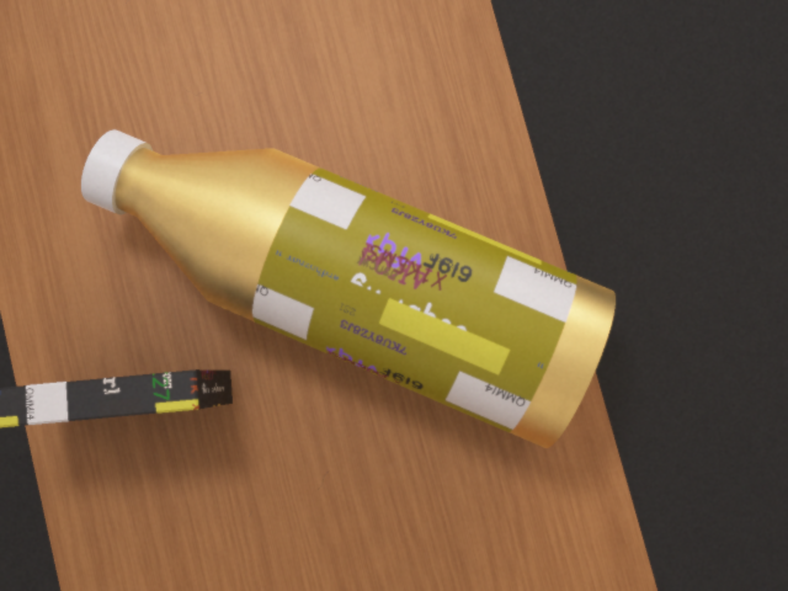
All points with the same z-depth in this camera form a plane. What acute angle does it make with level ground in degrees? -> 5
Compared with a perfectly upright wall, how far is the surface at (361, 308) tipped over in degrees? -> 66
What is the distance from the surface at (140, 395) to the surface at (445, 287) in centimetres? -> 11.3
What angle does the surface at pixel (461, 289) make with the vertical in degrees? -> 77
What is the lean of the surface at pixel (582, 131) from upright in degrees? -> 90
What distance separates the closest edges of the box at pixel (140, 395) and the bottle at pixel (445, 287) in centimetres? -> 2.3
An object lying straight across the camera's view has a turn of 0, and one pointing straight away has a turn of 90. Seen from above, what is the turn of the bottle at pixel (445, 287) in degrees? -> 23
